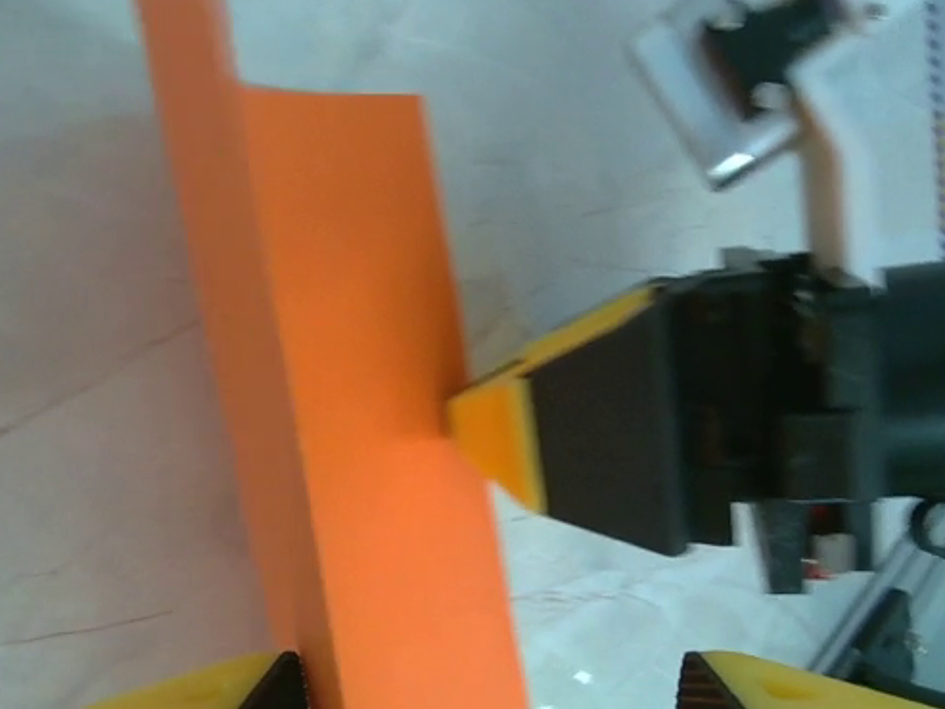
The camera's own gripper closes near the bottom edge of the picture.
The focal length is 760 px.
> Is the sheet at pixel [342, 422] right of the gripper or left of it?
A) left
B) right
A
> Tool tip moves 200 millimetres along its heading. Still short of the sheet at pixel [342, 422] afterwards?
A) Yes
B) No
B
